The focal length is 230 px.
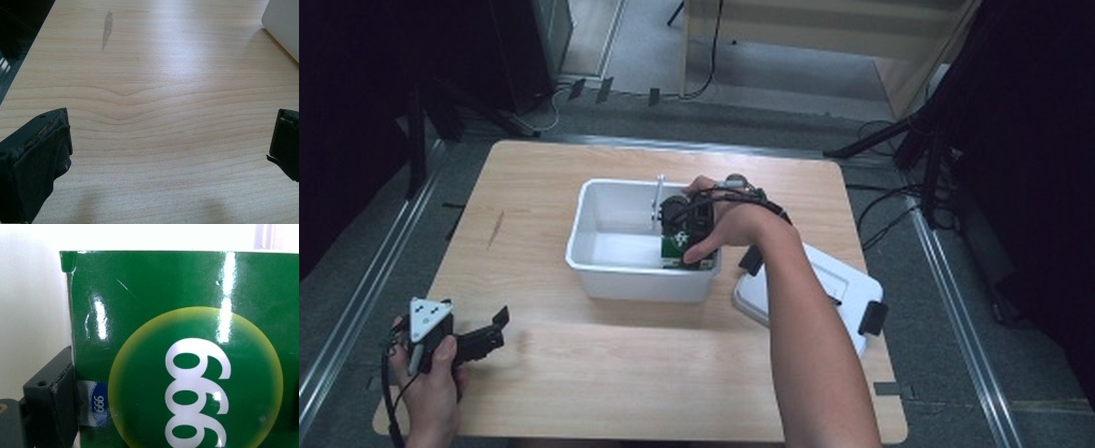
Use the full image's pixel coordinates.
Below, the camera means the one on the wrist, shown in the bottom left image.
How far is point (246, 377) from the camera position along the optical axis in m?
0.072

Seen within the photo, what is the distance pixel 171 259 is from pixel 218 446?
6.3 cm

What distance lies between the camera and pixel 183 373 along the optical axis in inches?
2.87

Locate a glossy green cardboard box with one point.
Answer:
[192,356]

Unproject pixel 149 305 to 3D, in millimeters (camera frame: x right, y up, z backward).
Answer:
(0, 9, -71)

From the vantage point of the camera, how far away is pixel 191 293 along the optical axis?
0.069 m

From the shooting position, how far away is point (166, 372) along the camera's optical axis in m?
0.073

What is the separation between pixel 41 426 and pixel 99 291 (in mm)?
43

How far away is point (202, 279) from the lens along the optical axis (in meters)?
0.068

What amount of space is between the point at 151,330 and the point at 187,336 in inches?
0.45

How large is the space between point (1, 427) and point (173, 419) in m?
0.047

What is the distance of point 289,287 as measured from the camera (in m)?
0.067

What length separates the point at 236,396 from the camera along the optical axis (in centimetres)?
7.3

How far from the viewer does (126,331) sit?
0.073 metres

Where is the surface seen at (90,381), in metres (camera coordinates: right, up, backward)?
(-0.019, -0.015, -0.077)
